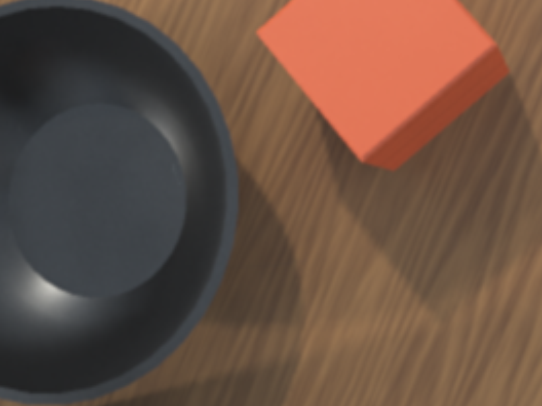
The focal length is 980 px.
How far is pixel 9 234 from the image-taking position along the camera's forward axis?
29.7 cm

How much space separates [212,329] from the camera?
11.09 inches

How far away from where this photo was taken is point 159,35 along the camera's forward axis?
25.4 centimetres

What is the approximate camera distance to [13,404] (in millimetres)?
300

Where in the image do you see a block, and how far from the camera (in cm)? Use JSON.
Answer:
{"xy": [384, 48], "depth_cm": 22.6}

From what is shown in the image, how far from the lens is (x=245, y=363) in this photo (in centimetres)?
27.8

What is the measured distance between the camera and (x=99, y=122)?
0.290 meters

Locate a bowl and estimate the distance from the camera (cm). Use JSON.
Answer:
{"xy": [52, 199], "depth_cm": 29.4}
